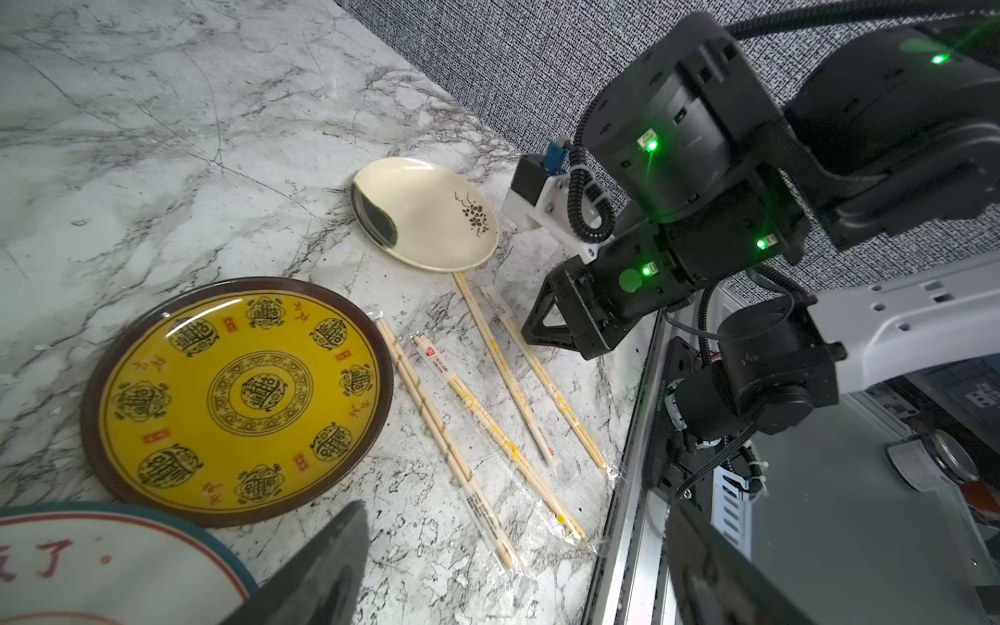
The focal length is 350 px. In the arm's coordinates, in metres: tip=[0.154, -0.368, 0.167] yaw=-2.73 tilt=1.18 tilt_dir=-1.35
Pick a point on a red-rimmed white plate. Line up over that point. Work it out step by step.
Red-rimmed white plate: at (108, 563)
Where the gripper would land: (400, 569)
Gap right in the image ≈ -0.126 m
Gap up in the image ≈ -0.003 m
Image right, in the arm's axes = (cos(yaw), sin(yaw)) = (cos(-2.73), sin(-2.73)) = (-0.916, -0.400)
Image up, in the arm's axes = (-sin(yaw), cos(yaw)) = (0.400, -0.916)
Move = gap right × image right + gap up × image up = -0.126 × (-0.916, -0.400) + (-0.003) × (0.400, -0.916) = (0.114, 0.053) m
New position = tip + move = (0.154, -0.368) + (0.114, 0.053) = (0.268, -0.315) m
Length of the move = √(0.114² + 0.053²) = 0.126 m
Lined up before moving (within 0.02 m)? 0.126 ≥ 0.02, so no
